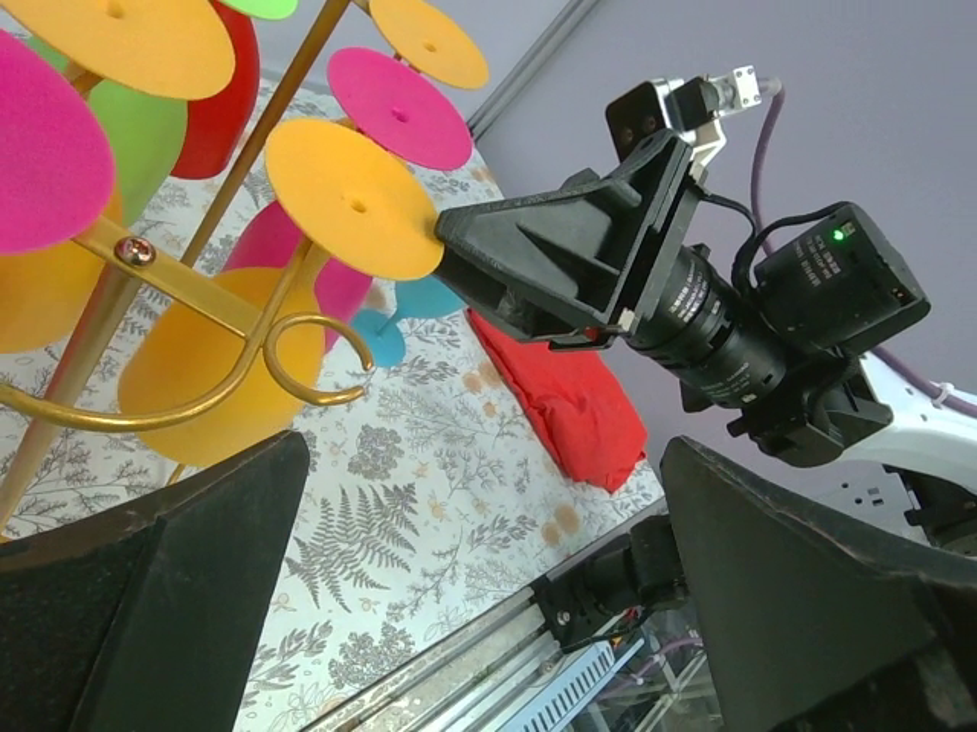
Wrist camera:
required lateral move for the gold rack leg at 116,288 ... left
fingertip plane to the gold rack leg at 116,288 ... 2in
